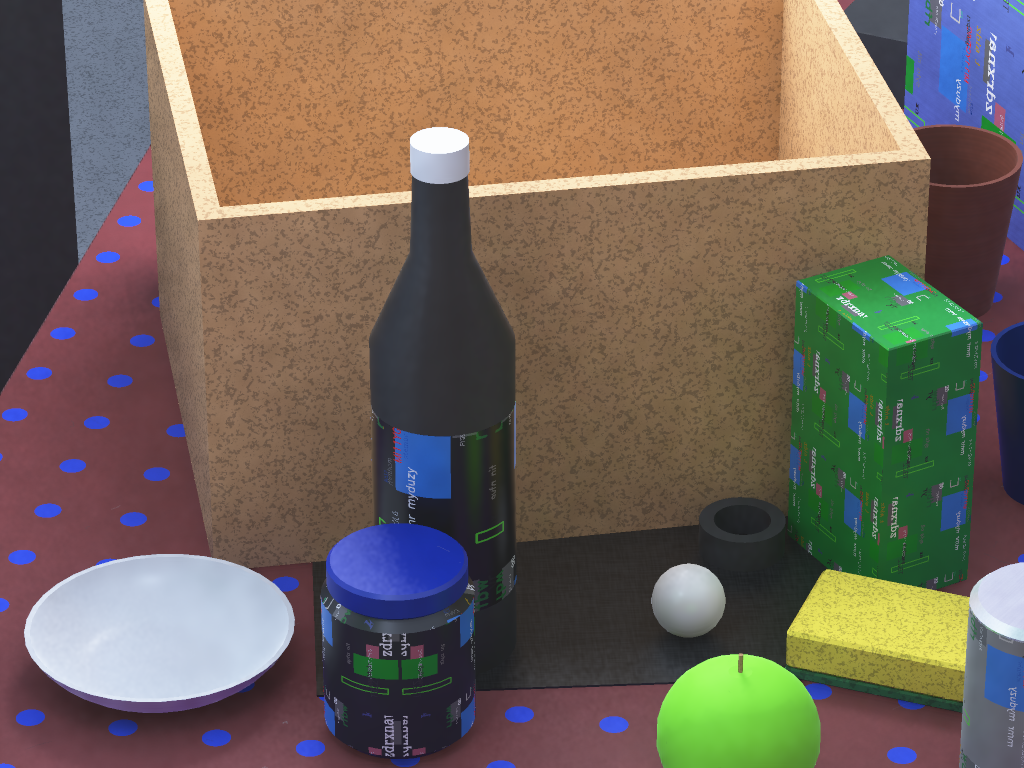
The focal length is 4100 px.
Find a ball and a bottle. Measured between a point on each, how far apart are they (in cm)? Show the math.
Ball: pixel (688, 600), depth ~ 219.3 cm
Bottle: pixel (448, 393), depth ~ 209.7 cm
Offset in the image plane ~ 16.9 cm
Depth offset = 219.3 - 209.7 = 9.6 cm
Distance = sqrt(offset in the image plane**2 + depth offset**2) = sqrt(16.9**2 + 9.6**2) = 19.4 cm
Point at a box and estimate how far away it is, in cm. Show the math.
Pixel: (883, 425)
Edge pixels: (878, 578), (891, 257)
Size in the image = sqrt((891 - 878)**2 + (578 - 257)**2) = 321 px
Real size ~ 17.6 cm
Depth = focal length * real size / size in the image = 4100 * 17.6 / 321 = 224.8 cm
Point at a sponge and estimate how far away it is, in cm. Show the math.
Pixel: (882, 639)
Edge pixels: (794, 620), (965, 654)
Size in the image = sqrt((965 - 794)**2 + (654 - 620)**2) = 174 px
Real size ~ 9.3 cm
Depth = focal length * real size / size in the image = 4100 * 9.3 / 174 = 219.1 cm
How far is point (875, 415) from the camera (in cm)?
218.9
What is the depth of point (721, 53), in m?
2.50
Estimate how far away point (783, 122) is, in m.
2.52
